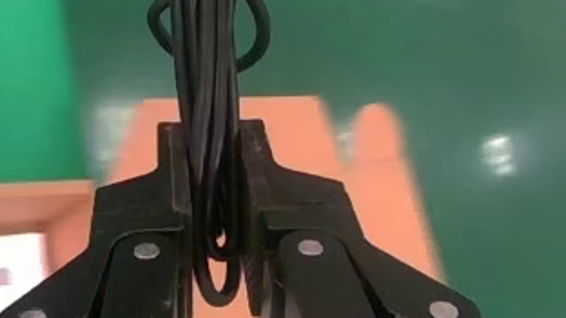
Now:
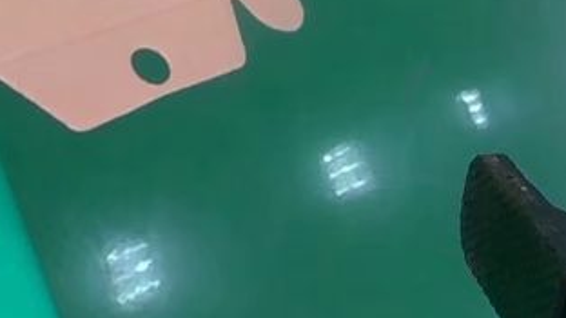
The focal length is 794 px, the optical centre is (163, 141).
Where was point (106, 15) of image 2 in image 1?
out of view
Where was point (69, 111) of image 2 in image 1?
out of view
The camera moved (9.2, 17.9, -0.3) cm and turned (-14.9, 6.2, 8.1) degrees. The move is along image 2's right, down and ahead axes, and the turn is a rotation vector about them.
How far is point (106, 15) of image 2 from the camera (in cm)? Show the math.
Match in image 1: out of view, so can't triangulate
Depth by eye ≈ 42.2 cm
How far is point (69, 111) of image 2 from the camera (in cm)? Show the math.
Match in image 1: out of view, so can't triangulate
Depth by eye ≈ 40.4 cm
